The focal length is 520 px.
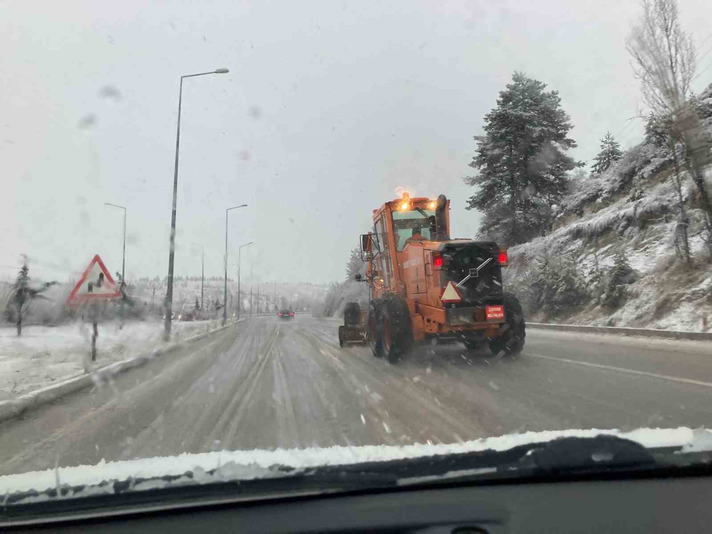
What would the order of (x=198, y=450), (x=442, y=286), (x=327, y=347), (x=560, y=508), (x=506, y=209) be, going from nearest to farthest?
(x=560, y=508) < (x=198, y=450) < (x=442, y=286) < (x=327, y=347) < (x=506, y=209)

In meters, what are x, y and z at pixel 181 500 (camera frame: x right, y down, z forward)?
(-0.81, 1.08, 2.42)

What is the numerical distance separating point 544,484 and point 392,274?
29.9ft

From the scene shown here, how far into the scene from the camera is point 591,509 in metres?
2.34

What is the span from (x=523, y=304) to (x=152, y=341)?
1599 cm

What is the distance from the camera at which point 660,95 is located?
16156 mm

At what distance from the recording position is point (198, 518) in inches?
93.7

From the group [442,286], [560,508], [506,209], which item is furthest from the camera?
[506,209]

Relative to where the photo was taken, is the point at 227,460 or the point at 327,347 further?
the point at 327,347

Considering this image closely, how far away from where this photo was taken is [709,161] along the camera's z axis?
15.3 metres

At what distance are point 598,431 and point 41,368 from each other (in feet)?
35.4

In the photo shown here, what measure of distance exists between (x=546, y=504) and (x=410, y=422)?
10.2 ft

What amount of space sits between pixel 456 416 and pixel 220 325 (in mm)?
33694

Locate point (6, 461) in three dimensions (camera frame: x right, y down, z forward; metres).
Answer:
(-3.13, 1.74, 4.68)

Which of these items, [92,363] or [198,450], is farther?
[92,363]

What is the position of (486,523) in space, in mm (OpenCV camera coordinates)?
(564, 1108, 2258)

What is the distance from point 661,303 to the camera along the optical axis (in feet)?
53.6

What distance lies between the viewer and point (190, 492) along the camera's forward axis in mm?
2432

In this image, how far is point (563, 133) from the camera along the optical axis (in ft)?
99.9

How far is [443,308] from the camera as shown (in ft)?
30.6

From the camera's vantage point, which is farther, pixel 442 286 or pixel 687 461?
pixel 442 286

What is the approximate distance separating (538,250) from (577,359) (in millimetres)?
17814

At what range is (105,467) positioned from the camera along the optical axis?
2.81m
